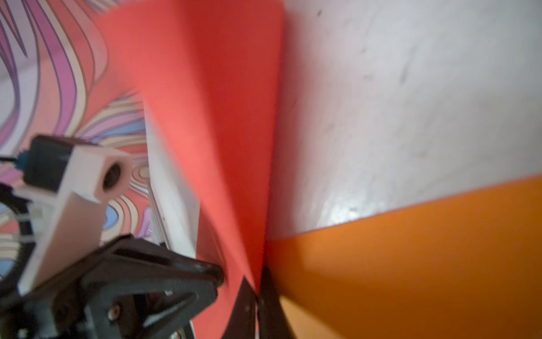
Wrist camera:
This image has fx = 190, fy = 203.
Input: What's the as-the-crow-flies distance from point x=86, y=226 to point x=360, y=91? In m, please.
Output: 0.179 m
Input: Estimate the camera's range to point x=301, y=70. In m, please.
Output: 0.063 m
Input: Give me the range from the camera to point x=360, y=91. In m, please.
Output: 0.051 m
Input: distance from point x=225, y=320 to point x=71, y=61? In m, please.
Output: 0.519 m
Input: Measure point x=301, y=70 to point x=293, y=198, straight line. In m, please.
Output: 0.045 m
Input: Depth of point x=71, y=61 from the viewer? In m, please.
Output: 0.376 m
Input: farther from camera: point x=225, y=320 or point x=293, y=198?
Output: point x=225, y=320
